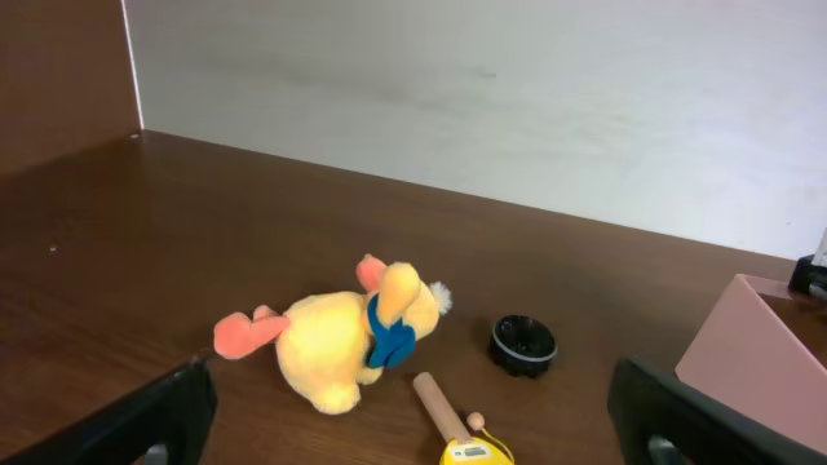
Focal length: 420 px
(1) For this photo, is the black round cap or the wooden handle closer to the camera?
Solution: Should be the wooden handle.
(2) Width of the black round cap please.
Solution: Around 50 millimeters across.
(3) At what distance from the camera does the yellow plush duck appear?
Solution: The depth is 264 millimeters.
(4) Can you measure the wooden handle at [452, 420] to the yellow plush duck at [343, 341]?
Solution: Straight line: 88 millimeters.
